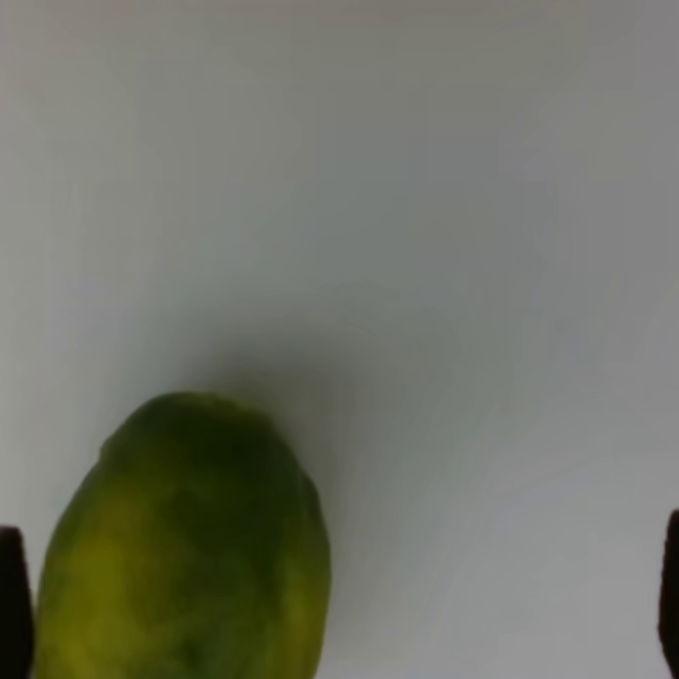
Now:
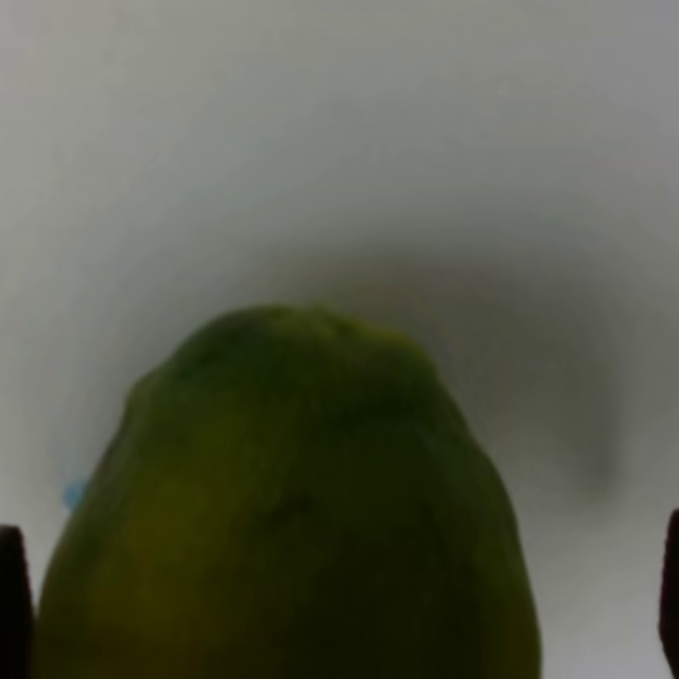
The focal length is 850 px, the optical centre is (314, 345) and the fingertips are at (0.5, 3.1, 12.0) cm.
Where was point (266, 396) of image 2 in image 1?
[171, 437]
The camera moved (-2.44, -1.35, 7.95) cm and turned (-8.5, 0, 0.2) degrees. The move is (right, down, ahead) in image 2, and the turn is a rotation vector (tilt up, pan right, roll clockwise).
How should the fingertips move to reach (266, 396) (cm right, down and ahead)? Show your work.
In image 1: (171, 437)
Lens distortion: small
With the camera's turn undone = (171, 437) rotated by (8.5, 0, -0.2) degrees = (172, 311)
Parallax in x = 172 - 266 = -94 px
Pixels from centre = 172 - 314 = -142 px
Depth = (focal length * move right - pixels from centre * move ahead) / parallax = (850 * (-2.44) - (-142) * 7.95) / (-94) = (-2074 - (-1128.9)) / (-94) = -945.1 / (-94) = 10.1 cm
Right of the camera = (x - centre x) * depth / focal length = (266 - 314) * 10.1 / 850 = -0.6 cm
Down from the camera = (y - centre y) * depth / focal length = (396 - 345) * 10.1 / 850 = 0.6 cm
Offset = (right, down, depth) - fingertips = (-0.6, 0.6, 10.1) - (0.5, 3.1, 12.0) = (-1.1, -2.5, -1.9) cm
If I closed now, would that point be between the fingertips? no
